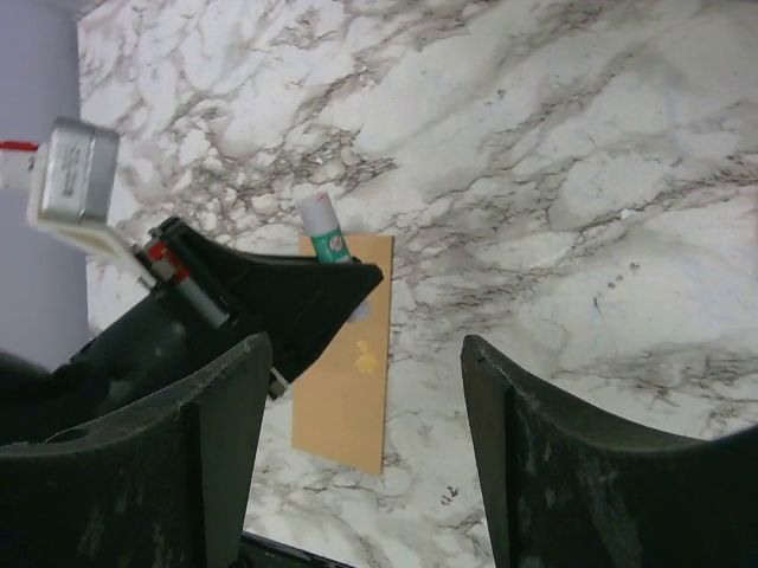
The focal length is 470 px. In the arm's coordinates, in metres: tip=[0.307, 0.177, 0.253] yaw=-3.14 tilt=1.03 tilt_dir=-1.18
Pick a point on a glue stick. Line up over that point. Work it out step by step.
Glue stick: at (314, 207)
Where the gripper would land: (544, 323)
Offset right in the picture ≈ -0.087 m
Offset up in the picture ≈ 0.071 m
Picture right, in the arm's axes = (cos(yaw), sin(yaw)) = (cos(-3.14), sin(-3.14)) = (-1.000, -0.002)
Picture up, in the arm's axes = (-sin(yaw), cos(yaw)) = (0.002, -1.000)
Move = offset right * picture right + offset up * picture up = -0.087 * (-1.000, -0.002) + 0.071 * (0.002, -1.000) = (0.087, -0.071) m
Target = tip + move = (0.307, 0.177) + (0.087, -0.071) = (0.394, 0.106) m
Length of the move = sqrt(0.087^2 + (-0.071)^2) = 0.112 m
Lined up before the move (within 0.02 m)? 0.112 >= 0.02, so no
